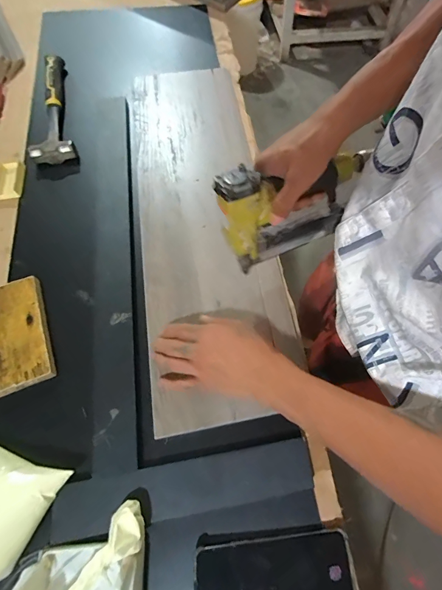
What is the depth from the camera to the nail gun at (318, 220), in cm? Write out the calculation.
Edges: (223, 228), (368, 159)
Physical size parallel to the image plane ≈ 20.0 cm
Size in pixels = √((368 − 223)² + (228 − 159)²) = 161 px
Focal length ≈ 340 px
Depth = focal length × physical size / size in pixels = 340 × 20.0 / 161 = 42.2 cm
